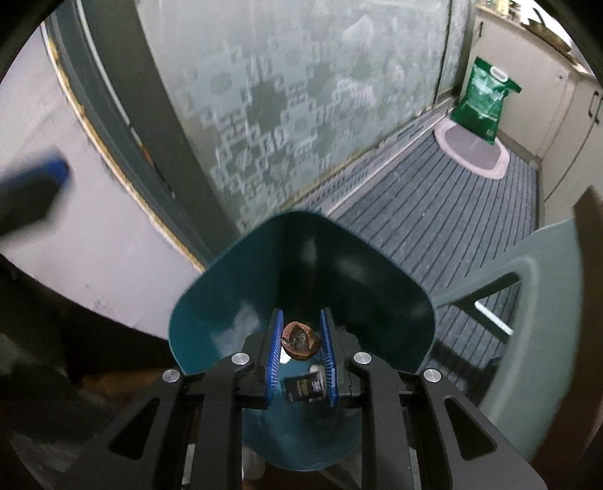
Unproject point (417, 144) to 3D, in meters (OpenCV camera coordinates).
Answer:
(0.447, -0.419, 0.732)

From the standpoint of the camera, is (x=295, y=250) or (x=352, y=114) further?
(x=352, y=114)

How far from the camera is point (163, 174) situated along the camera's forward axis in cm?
21.0

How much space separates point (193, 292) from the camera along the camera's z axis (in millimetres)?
223

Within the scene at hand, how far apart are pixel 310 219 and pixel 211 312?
162mm

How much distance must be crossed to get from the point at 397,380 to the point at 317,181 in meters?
0.449

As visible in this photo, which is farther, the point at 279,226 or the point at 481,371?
the point at 481,371

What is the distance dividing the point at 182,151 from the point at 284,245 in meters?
0.176

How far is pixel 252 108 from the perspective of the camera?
24.7cm

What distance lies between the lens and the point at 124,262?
0.198 metres

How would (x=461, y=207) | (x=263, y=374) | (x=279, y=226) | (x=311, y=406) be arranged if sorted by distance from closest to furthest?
(x=263, y=374) → (x=279, y=226) → (x=311, y=406) → (x=461, y=207)

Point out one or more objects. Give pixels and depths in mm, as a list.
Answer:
- rough brown shell [299,339]: 132 mm

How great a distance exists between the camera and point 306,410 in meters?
0.361

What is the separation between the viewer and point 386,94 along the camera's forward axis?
1.392 feet

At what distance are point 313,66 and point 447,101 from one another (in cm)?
100.2

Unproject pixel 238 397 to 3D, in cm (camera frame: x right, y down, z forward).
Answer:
(-2.1, 4.9, 6.7)

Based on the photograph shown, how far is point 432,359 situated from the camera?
41.0 centimetres

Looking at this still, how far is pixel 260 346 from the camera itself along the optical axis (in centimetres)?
9.3
